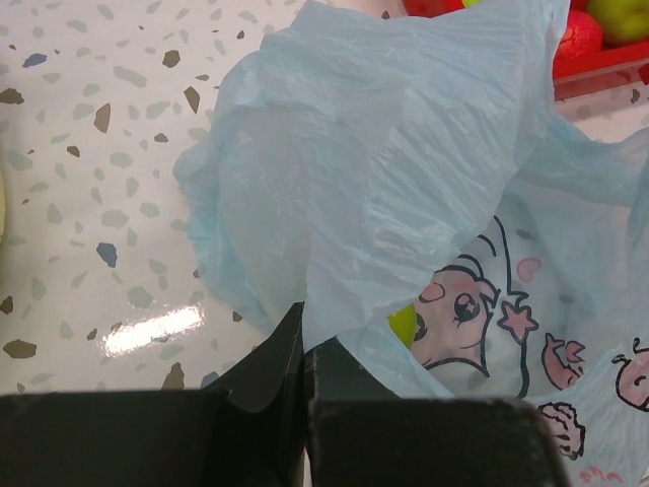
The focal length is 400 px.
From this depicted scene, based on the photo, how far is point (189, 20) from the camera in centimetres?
36.0

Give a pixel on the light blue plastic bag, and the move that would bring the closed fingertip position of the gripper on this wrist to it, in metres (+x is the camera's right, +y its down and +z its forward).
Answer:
[385, 152], offset (0.024, -0.051, -0.037)

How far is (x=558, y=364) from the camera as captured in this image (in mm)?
316

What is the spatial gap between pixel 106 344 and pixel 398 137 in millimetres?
265

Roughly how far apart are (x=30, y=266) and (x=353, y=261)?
289 millimetres

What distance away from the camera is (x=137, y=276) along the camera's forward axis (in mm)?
294

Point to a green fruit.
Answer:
(404, 325)

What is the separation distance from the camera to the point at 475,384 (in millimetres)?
308

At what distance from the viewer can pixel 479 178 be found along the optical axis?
0.12 meters

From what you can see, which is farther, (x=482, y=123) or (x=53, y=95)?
(x=53, y=95)

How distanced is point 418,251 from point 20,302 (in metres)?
0.30

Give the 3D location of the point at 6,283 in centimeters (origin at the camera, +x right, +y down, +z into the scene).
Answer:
(-23.3, 2.6, 28.0)

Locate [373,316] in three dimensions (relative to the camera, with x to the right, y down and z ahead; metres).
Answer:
(0.011, 0.018, 0.103)

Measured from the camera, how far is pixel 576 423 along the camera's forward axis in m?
0.23

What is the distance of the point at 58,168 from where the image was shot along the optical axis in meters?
0.31

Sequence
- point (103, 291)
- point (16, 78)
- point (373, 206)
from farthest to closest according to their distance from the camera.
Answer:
point (16, 78) > point (103, 291) > point (373, 206)

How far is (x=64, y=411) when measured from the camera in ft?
0.11

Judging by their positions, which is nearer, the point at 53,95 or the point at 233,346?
the point at 233,346

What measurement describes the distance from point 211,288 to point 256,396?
0.795 feet
